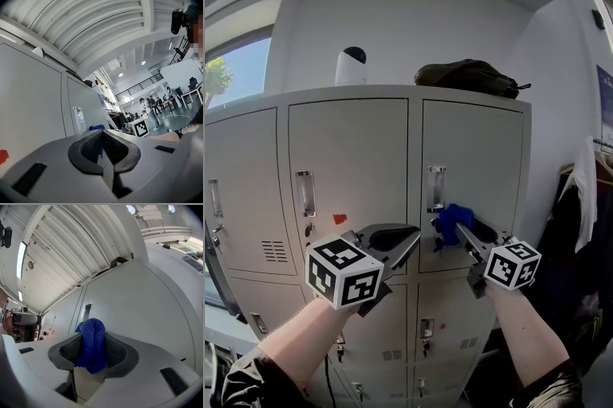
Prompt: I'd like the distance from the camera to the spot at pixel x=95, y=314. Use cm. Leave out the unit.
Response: 16.5

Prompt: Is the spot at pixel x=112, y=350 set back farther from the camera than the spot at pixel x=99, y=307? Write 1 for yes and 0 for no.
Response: 0

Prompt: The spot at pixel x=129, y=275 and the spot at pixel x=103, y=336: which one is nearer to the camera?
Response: spot at pixel x=103, y=336

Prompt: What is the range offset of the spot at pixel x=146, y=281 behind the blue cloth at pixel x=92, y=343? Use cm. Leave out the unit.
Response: 5.1

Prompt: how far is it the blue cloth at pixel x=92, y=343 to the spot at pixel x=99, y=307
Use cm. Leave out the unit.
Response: 10.4

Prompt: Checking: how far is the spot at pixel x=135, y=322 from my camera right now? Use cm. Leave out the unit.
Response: 10.3

